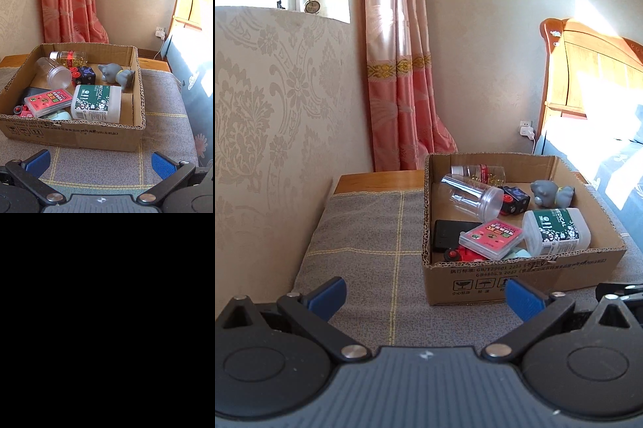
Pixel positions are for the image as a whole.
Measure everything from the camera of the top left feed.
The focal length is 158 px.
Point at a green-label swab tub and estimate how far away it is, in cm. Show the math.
Position in the image: (96, 103)
Edges: (71, 101), (120, 105)
Apparent span = √((120 - 71)² + (105 - 101)²) = 49 px
Actual span ≈ 8.3 cm
Distance from the camera = focal length · actual span / apparent span = 158 · 8.3 / 49 = 26.8 cm
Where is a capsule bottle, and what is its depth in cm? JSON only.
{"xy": [70, 57], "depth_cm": 35.5}
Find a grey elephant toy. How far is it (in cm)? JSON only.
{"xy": [117, 74], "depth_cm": 32.1}
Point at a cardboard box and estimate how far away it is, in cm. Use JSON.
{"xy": [73, 135], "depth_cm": 23.4}
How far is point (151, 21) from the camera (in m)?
1.20
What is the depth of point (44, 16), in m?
0.70
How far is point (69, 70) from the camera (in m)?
0.34
